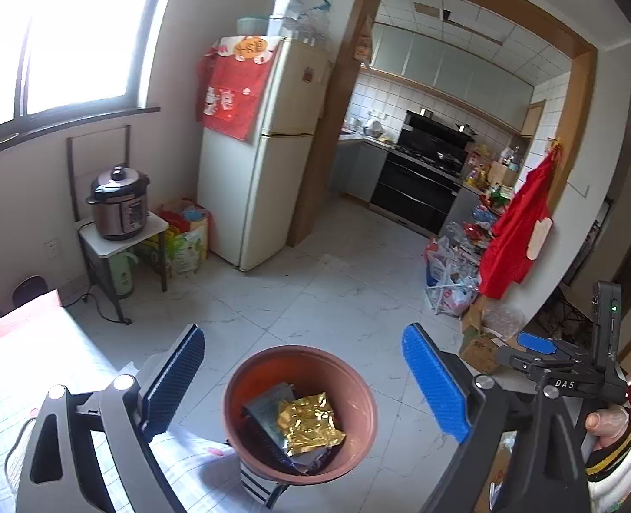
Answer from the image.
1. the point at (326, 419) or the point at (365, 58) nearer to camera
the point at (326, 419)
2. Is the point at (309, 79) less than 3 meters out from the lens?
yes
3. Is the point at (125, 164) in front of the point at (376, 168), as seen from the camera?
yes
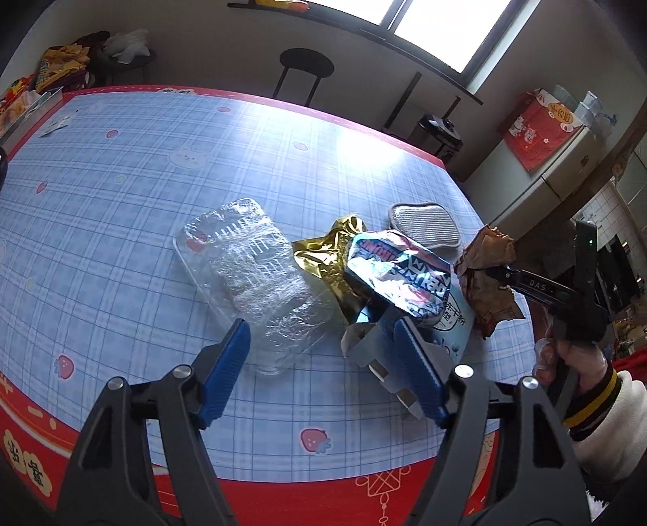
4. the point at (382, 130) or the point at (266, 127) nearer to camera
the point at (266, 127)
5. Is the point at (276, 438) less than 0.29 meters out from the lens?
yes
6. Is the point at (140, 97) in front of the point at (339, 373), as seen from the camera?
no
